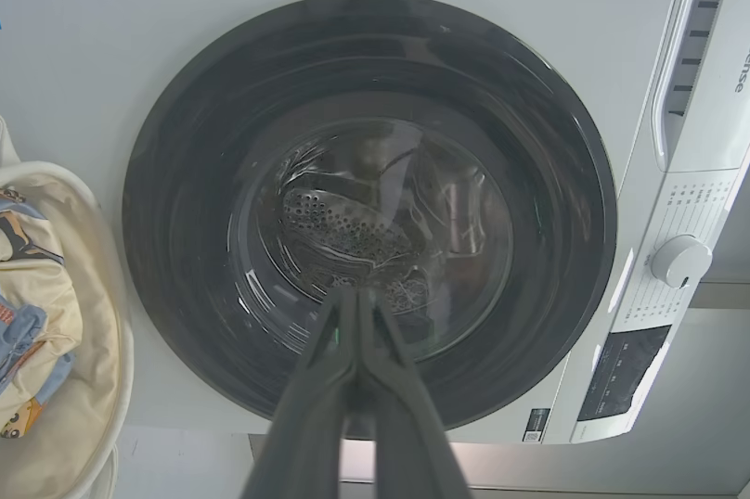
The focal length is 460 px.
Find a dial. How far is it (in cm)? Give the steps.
Pixel: (679, 261)
Opposite edges: (665, 283), (697, 239)
Apparent size = √((697 - 665)² + (283 - 239)²) = 54 px
Real size ≈ 5.6 cm
Depth = focal length · real size / apparent size = 460 · 5.6 / 54 = 47.7 cm
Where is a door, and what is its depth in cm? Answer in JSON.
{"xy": [192, 297], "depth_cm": 49.3}
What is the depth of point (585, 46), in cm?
38.9
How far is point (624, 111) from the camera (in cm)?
41.8
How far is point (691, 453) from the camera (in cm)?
226.9
